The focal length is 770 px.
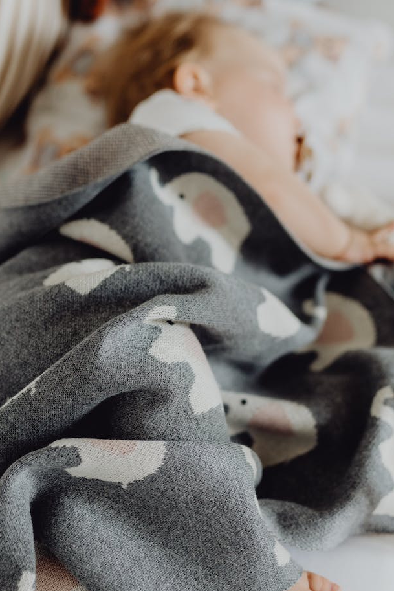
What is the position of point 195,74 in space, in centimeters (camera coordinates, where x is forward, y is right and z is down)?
(91, 0, -26)

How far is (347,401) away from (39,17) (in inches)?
27.7

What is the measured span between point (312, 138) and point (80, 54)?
0.37 meters

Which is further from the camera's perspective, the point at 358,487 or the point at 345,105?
the point at 345,105

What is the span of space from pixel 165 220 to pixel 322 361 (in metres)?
0.21

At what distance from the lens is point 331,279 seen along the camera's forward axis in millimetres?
861

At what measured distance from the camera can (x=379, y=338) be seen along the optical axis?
2.56 ft

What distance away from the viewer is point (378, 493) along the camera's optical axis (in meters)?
0.62

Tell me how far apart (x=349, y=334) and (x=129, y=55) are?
53 centimetres

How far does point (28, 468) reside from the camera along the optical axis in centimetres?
53

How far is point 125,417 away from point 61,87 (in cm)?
67

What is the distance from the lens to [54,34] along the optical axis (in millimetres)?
1128

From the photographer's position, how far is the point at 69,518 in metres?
0.54

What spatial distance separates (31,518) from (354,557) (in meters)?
0.26

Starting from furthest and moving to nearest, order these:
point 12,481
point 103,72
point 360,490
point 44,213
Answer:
1. point 103,72
2. point 44,213
3. point 360,490
4. point 12,481

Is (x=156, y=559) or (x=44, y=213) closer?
(x=156, y=559)

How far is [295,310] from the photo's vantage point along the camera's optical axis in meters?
0.81

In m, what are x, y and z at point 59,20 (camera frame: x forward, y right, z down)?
(1.13, -0.20, -0.41)

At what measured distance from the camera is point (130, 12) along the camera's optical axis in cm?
116

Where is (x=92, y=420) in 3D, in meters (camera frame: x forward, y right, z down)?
(0.59, -0.08, 0.10)

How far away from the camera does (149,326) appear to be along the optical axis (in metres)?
0.58

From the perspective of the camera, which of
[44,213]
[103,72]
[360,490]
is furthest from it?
[103,72]
